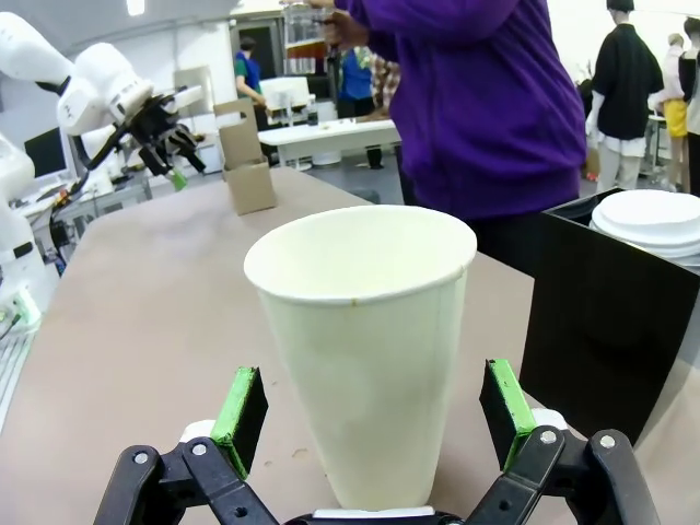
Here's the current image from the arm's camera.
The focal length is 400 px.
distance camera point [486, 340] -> Point [486, 340] sits about 34.1 cm away.
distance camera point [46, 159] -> Point [46, 159] sits about 240.5 cm away.
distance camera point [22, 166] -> Point [22, 166] sits about 68.3 cm away.
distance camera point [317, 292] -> Point [317, 292] sits about 19.1 cm away.
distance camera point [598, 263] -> Point [598, 263] sits about 19.2 cm away.
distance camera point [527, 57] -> Point [527, 57] sits about 48.4 cm away.
